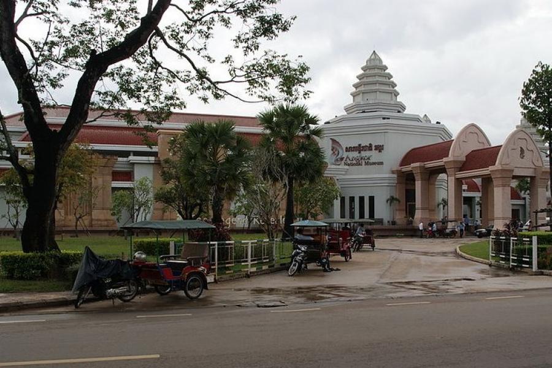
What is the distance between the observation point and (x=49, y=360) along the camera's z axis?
22.4 ft

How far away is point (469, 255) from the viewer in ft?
84.7

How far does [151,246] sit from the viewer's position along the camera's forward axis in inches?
955

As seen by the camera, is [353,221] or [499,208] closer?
[353,221]

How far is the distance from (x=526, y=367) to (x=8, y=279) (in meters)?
13.6

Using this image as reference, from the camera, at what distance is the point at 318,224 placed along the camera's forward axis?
2247 centimetres

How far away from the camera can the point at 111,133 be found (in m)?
50.9

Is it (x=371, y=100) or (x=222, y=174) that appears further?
(x=371, y=100)

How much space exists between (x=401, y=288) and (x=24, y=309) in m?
9.32

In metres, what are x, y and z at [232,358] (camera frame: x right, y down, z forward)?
(-0.53, 2.09, 6.89)

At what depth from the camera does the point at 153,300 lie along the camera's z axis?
1338 cm

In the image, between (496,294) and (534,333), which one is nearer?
(534,333)

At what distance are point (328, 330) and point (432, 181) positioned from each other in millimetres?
46398

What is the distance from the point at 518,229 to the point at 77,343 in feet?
109

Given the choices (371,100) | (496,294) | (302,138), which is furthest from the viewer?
(371,100)

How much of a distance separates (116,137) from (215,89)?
1356 inches

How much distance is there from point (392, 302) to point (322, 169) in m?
18.5

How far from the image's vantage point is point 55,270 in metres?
15.7

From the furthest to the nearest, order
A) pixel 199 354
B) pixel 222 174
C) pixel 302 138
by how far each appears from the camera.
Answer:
1. pixel 302 138
2. pixel 222 174
3. pixel 199 354

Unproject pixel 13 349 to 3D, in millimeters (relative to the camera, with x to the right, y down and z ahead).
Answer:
(-3446, 2180, 7547)

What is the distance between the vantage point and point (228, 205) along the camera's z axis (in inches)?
1810

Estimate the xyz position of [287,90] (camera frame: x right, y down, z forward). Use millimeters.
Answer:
(353, -2764, 16969)

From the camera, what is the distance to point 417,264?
2286 cm
